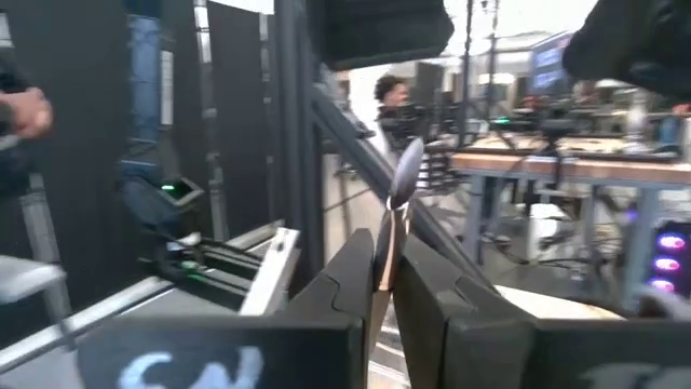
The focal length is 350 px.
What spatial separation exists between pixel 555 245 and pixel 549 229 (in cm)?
19.4

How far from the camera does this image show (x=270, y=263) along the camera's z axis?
307mm

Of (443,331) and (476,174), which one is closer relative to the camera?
(443,331)

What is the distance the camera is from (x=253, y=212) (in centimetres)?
274.2

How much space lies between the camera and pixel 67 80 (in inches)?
62.19

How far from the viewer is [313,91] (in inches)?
10.98

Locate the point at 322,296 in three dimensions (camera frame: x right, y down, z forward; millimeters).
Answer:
(-4, 19, 65)

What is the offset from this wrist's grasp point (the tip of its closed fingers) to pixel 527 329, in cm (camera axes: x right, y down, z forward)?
(1.1, -0.3, -6.9)

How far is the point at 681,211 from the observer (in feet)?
4.47

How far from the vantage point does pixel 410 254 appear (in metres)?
0.09

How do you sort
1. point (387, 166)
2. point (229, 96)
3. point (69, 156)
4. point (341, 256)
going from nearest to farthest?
1. point (341, 256)
2. point (387, 166)
3. point (69, 156)
4. point (229, 96)

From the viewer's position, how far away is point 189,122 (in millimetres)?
2203

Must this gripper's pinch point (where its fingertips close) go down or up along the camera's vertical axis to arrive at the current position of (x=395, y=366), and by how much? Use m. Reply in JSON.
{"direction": "down", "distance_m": 0.097}

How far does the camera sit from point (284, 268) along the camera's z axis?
1.003 ft

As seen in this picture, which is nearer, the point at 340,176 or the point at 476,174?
the point at 340,176

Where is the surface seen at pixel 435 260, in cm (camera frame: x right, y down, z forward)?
(2.2, 1.6, 8.3)

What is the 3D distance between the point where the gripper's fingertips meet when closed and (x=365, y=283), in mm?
39

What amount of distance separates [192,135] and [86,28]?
77.3 cm

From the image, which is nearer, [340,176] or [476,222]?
[340,176]

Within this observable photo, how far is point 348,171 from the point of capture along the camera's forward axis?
30.5 cm

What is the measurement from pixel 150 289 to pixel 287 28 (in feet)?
1.17

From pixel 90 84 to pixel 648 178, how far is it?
7.675 ft

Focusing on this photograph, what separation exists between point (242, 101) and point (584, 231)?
239.3cm

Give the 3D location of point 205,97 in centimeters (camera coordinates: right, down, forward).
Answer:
(-89.9, -62.1, 226.5)

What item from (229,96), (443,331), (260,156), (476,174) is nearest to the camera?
(443,331)

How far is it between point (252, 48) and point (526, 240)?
2233 millimetres

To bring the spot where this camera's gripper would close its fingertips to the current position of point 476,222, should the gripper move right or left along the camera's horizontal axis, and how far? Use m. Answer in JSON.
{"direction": "right", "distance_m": 0.574}
